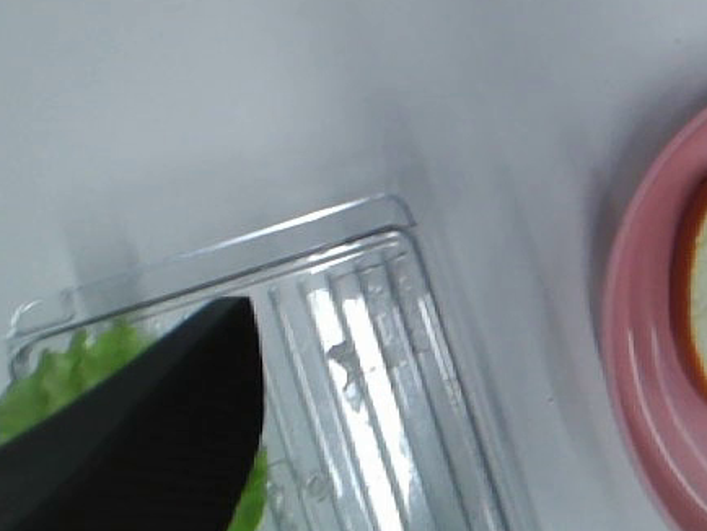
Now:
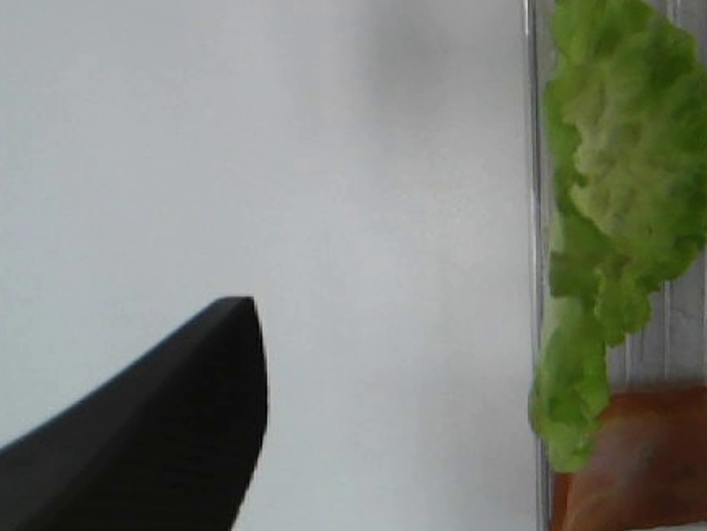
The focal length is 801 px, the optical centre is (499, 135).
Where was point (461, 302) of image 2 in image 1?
out of view
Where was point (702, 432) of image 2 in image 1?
out of view
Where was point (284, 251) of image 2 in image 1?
out of view
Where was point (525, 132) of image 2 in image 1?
hidden
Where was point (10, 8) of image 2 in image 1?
out of view
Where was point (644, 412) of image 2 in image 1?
out of view
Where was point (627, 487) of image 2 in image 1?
out of view
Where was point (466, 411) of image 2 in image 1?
out of view
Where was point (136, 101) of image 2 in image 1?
out of view
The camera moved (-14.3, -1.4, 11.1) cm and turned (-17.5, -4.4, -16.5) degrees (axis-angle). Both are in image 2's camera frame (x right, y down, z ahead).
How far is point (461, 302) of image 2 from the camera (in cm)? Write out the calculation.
Same point in image 1: out of view, so can't triangulate
Depth: about 23.4 cm
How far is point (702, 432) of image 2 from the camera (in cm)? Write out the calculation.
Same point in image 1: out of view, so can't triangulate
Depth: about 23.5 cm
